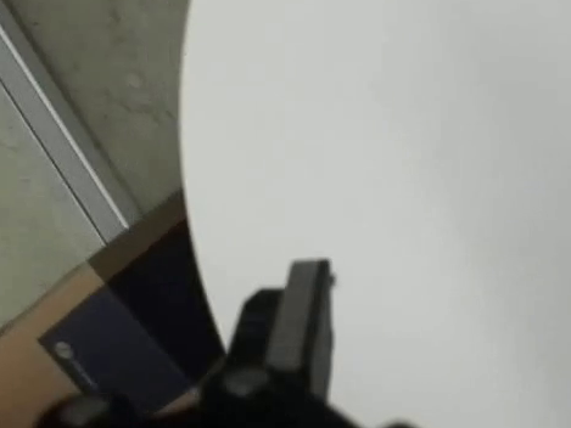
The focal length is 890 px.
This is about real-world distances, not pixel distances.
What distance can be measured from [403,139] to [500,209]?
78 millimetres

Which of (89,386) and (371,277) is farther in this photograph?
(89,386)

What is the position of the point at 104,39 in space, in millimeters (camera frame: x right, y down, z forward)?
(-314, -308, 1619)

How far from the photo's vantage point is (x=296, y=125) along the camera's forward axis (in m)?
0.605

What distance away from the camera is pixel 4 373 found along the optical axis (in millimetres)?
1172

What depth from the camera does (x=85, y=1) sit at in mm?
1602

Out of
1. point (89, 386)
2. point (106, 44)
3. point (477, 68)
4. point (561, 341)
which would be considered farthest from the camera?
point (106, 44)

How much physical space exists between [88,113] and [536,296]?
4.159 ft

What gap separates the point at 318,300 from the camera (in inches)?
5.47

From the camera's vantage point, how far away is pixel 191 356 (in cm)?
103.5

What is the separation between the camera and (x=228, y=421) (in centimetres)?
11.0

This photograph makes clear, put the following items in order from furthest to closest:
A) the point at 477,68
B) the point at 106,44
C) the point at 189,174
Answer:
the point at 106,44 > the point at 189,174 > the point at 477,68

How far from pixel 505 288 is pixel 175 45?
3.549ft

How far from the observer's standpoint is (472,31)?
52.6 cm

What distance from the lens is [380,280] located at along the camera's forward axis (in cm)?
62.6

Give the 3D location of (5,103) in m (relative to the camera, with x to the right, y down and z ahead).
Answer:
(-0.515, -0.207, 1.744)

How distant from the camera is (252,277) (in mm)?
674

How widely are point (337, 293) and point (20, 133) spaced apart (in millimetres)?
1253

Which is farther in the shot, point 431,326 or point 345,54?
point 431,326

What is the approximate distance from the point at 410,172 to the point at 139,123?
1.143 m

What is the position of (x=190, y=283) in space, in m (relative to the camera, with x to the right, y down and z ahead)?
(-0.110, 0.083, 1.091)

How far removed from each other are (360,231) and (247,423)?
0.512 meters

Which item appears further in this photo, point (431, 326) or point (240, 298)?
point (240, 298)
